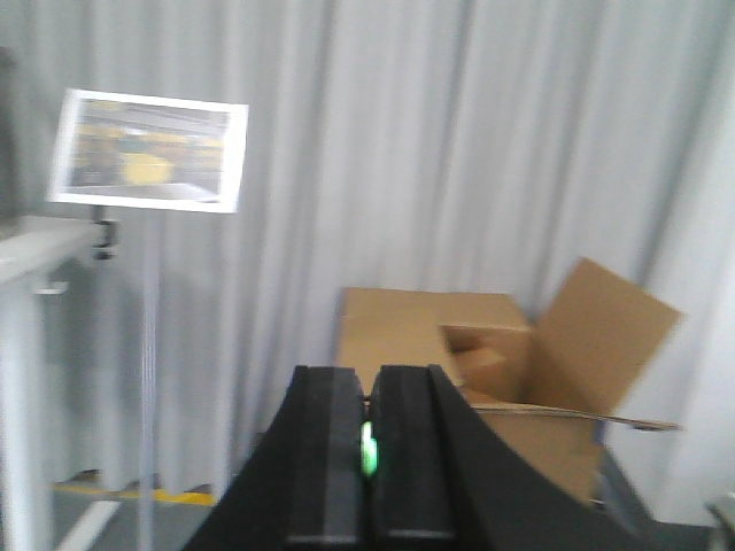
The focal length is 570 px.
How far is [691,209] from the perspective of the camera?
1.393 m

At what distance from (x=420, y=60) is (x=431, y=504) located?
4.752 feet

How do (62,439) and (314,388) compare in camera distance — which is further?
(62,439)

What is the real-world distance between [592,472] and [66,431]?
1.403m

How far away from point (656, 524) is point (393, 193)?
3.830 feet

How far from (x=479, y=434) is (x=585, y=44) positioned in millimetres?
1481

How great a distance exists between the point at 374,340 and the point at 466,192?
1.709 feet

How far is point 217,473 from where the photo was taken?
1621mm

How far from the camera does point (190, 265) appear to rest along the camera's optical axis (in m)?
1.514

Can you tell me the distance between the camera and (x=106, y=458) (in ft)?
5.328

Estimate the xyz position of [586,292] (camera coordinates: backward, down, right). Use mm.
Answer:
(-1285, 78, 494)

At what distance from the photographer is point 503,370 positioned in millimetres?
1381

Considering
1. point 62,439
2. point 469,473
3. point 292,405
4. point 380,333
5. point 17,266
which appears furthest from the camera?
point 62,439

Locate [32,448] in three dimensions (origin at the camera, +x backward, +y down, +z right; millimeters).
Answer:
(-1179, 394, -688)

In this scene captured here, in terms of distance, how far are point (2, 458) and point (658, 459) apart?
160.2cm

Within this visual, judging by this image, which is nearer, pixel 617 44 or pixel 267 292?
pixel 617 44

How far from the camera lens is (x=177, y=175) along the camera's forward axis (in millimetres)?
979

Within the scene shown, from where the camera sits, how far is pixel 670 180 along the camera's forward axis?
4.609ft

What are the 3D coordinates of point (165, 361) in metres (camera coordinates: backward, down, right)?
(-1.580, 0.287, -0.557)

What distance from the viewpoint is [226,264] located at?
148.2 centimetres

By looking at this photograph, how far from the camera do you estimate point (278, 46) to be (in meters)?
1.382

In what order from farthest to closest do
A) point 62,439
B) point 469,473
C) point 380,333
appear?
point 62,439
point 380,333
point 469,473

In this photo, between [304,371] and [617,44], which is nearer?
[304,371]
